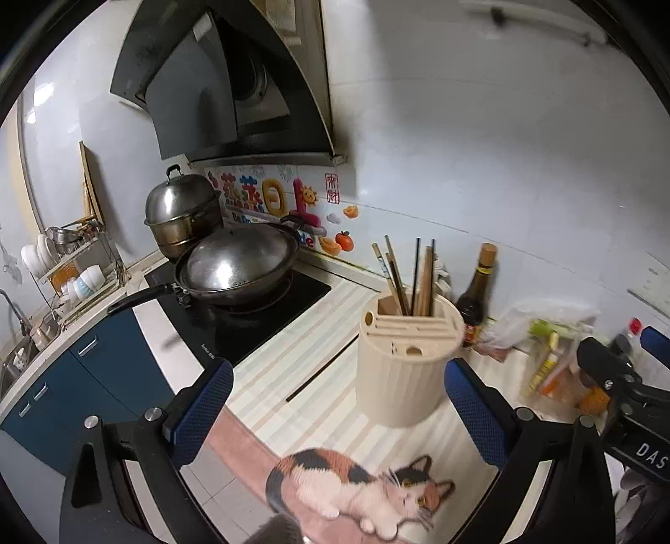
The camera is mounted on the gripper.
camera to point (173, 116) distance pls
Report lengths in m. 0.513 meters
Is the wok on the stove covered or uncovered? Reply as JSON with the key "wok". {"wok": "covered"}
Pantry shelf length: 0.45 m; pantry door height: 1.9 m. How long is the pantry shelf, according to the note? 0.45 m
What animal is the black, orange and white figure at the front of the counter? A cat
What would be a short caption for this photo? Gripper's view of a kitchen counter
